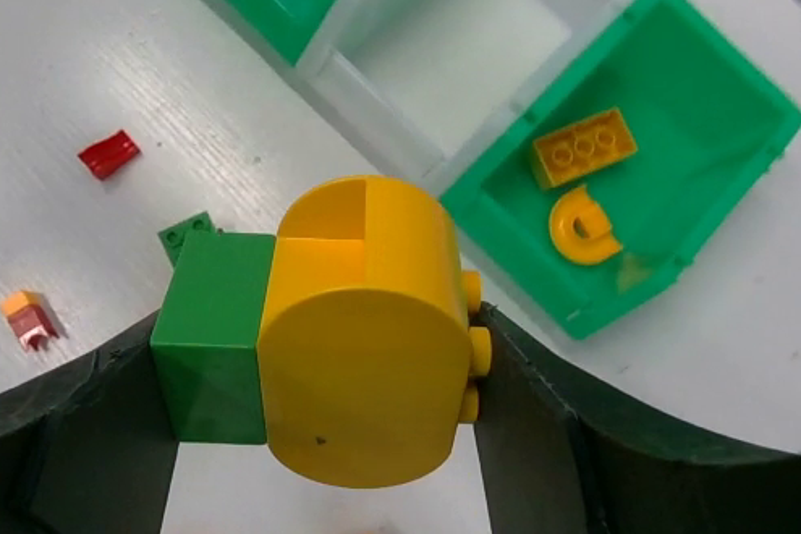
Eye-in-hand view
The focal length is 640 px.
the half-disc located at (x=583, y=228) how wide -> About 3.9 cm, judging by the image.
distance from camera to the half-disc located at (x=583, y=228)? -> I'd say 41.1 cm.
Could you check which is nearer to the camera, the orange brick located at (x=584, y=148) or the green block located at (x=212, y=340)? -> The green block, I think.
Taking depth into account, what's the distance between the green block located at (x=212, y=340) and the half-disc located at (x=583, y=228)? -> I get 34.6 cm.
